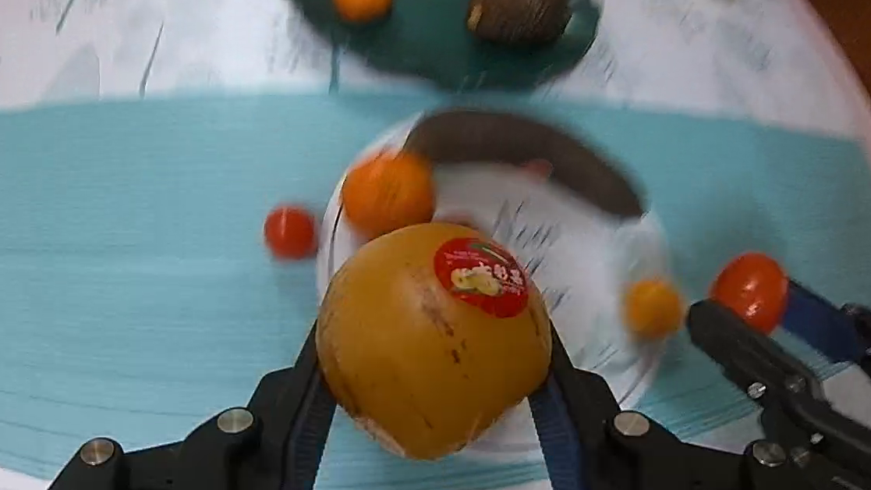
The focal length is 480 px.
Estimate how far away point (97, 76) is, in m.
0.26
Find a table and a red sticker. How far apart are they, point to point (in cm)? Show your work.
Table: pixel (63, 221), depth ≈ 21.5 cm
Red sticker: pixel (483, 278), depth ≈ 8.9 cm
Difference in the image plane ≈ 21.6 cm
Depth difference = 21.5 − 8.9 = 12.6 cm
Distance = √(difference in the image plane² + depth difference²) = √(21.6² + 12.6²) = 25.0 cm
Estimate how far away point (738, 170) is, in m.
0.32
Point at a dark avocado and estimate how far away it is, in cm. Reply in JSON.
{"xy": [519, 14], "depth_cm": 27.9}
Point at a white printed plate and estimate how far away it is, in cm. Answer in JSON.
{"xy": [652, 244], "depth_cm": 27.3}
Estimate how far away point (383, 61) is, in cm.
26.9
